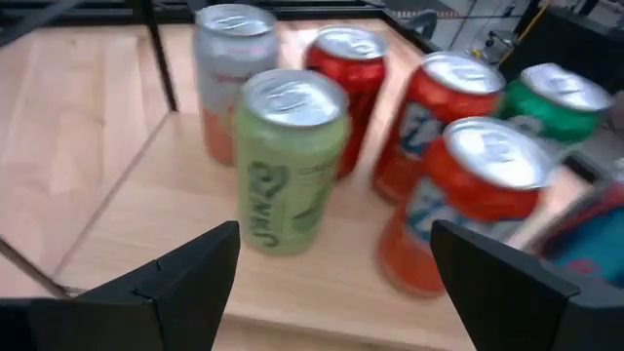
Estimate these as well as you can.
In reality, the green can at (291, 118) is 5.8 cm wide.
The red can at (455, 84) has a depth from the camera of 20.8 cm.
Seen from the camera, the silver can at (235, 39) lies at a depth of 21.6 cm.
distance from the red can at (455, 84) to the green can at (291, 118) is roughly 12.0 cm
